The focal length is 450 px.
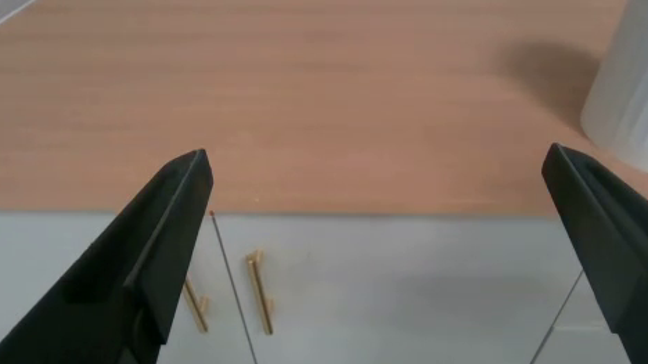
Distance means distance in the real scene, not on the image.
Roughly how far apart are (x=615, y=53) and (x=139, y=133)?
0.485 metres

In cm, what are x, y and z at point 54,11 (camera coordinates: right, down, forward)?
(-45.4, -28.8, 78.6)

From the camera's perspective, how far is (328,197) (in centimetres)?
40.7

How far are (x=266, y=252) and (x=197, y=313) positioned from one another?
14.0 centimetres

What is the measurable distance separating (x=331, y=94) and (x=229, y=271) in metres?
0.237

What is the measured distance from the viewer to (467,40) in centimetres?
66.2

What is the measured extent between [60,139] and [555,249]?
53.1 cm

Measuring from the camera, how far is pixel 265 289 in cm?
53.2

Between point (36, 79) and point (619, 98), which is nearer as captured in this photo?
point (619, 98)

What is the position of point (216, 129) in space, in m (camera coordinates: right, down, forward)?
(-0.115, -0.057, 0.495)

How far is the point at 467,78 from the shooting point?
1.869ft

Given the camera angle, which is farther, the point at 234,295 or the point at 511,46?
the point at 511,46

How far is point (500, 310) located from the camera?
546 millimetres

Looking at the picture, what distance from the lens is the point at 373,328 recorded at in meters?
0.589

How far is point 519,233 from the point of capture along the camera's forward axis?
1.438ft

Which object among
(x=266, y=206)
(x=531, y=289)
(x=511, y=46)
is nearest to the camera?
(x=266, y=206)

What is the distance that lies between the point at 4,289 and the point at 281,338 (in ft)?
1.108

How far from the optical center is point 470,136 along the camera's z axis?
0.472 metres

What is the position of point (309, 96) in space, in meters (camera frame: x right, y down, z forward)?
(-0.017, -0.103, 0.544)

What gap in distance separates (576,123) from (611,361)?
400mm

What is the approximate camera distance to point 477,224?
43.2 cm

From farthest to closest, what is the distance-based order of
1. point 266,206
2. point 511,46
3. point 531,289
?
point 511,46, point 531,289, point 266,206

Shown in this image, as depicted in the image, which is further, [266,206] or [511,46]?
[511,46]
